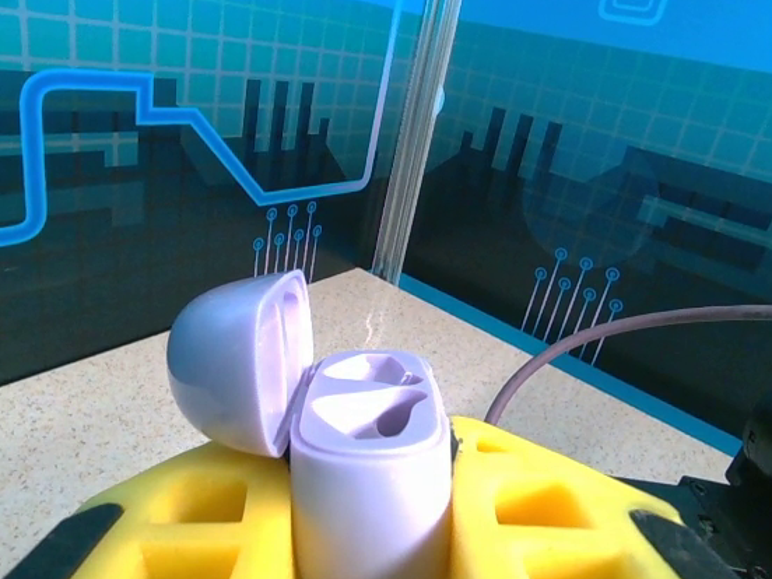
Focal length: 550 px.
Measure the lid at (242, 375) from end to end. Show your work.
Physical size ≈ 2.2 cm
Edges: (232, 283), (251, 452)
Size in the image = √((251 − 232)² + (452 − 283)²) = 170 px
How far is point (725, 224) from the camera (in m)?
0.633
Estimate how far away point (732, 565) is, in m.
0.188
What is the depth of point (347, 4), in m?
0.684
